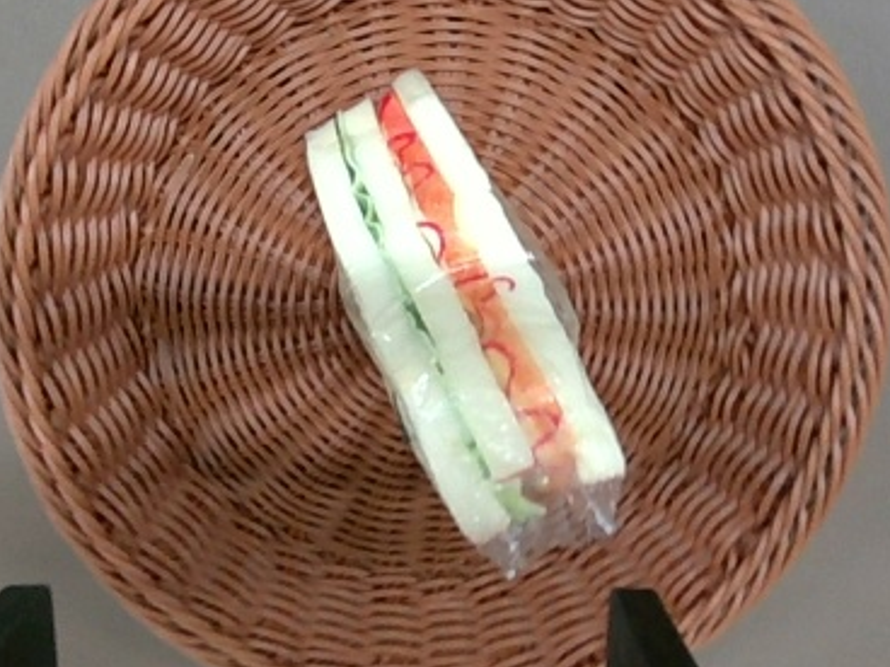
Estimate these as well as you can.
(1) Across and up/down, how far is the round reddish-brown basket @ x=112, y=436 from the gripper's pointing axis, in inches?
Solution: Left: 3.6 in, down: 0.9 in.
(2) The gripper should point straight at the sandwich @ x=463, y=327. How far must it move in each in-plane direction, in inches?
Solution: Right: 1.1 in, up: 1.2 in.
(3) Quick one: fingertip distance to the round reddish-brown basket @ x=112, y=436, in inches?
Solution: ~7.5 in.
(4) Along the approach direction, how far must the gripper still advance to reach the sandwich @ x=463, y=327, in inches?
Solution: ~3.8 in.
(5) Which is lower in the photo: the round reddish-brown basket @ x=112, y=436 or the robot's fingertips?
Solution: The robot's fingertips.
